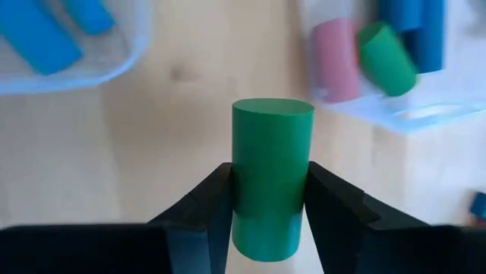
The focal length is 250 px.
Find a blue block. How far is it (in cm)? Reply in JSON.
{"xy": [41, 41], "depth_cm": 13.9}
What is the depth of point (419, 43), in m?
0.213
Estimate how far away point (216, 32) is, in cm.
18.6
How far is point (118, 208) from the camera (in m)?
0.184
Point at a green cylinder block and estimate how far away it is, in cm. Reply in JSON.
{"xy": [272, 121], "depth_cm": 8.2}
